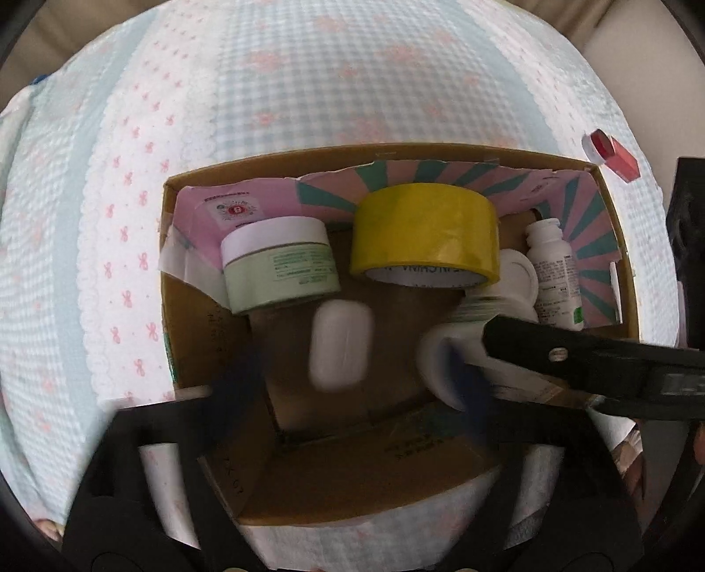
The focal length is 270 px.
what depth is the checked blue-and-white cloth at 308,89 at 24.3 cm
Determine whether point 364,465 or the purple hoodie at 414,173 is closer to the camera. not found
